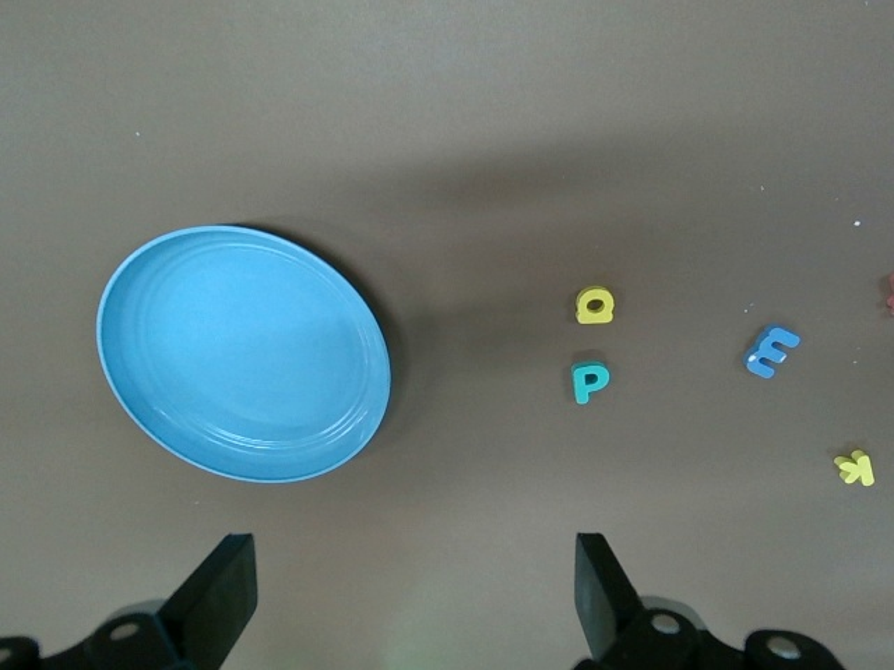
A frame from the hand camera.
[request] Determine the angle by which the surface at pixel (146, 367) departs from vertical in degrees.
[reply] 67
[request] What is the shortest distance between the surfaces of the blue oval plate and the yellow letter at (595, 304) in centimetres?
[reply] 12.9
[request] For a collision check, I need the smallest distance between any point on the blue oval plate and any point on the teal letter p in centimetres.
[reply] 12.7
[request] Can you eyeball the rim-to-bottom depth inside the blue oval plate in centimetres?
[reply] 1.9
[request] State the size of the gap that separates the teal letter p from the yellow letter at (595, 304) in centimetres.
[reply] 3.1
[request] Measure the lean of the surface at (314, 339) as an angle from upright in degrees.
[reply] 87
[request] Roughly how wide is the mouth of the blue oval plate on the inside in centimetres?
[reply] 18.8
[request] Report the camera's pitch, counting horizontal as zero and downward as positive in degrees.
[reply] 65
